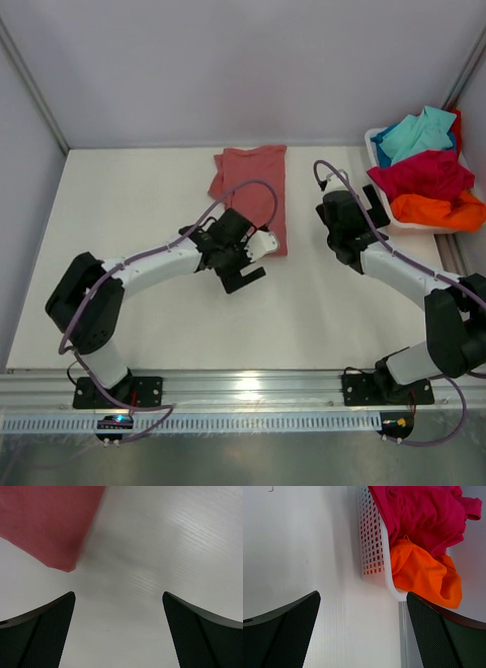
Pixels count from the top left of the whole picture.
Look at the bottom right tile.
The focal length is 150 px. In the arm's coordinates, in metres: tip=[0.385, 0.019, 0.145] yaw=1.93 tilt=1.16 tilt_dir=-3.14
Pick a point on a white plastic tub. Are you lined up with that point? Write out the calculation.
White plastic tub: pixel (372, 535)
Spot straight below the gripper: (315, 596)
Error right in the picture ≈ 0.073 m
Error up in the picture ≈ 0.108 m
Picture right, in the arm's axes = (cos(yaw), sin(yaw)) = (cos(1.93), sin(1.93)) = (-0.352, 0.936)
Picture up, in the arm's axes = (-sin(yaw), cos(yaw)) = (-0.936, -0.352)
Move = error right × picture right + error up × picture up = 0.073 × (-0.352, 0.936) + 0.108 × (-0.936, -0.352) = (-0.127, 0.030) m
Target = tip + move = (0.385, 0.019) + (-0.127, 0.030) = (0.258, 0.049) m
Length of the move = √((-0.127)² + 0.030²) = 0.130 m
Lined up (within 0.02 m)? 0.130 ≥ 0.02, so no
